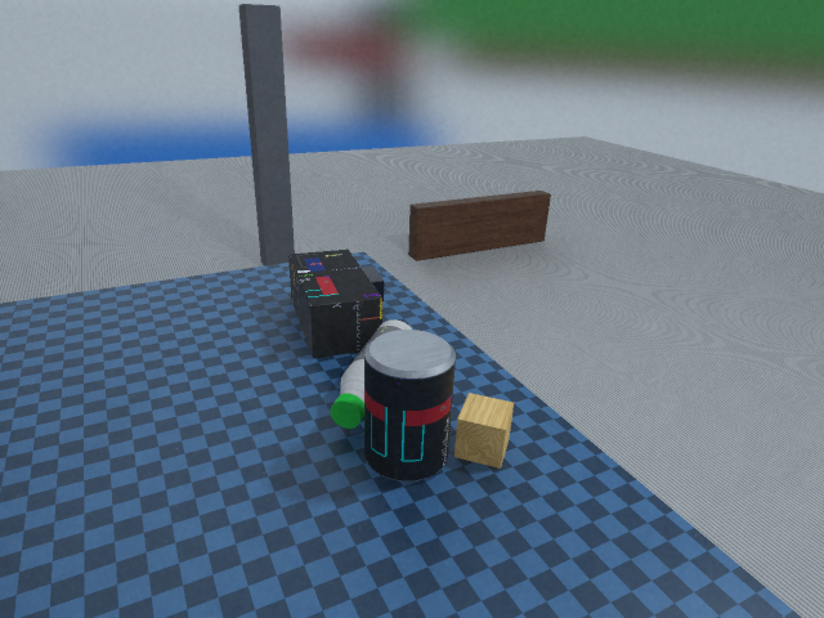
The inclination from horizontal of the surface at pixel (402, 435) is 90°.
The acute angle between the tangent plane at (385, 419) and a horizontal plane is 90°.
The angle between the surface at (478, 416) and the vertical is 89°.
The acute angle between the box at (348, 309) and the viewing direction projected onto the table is 20°.
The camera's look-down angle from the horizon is 26°.
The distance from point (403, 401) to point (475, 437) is 0.091 m.
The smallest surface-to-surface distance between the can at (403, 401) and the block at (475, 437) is 0.006 m.
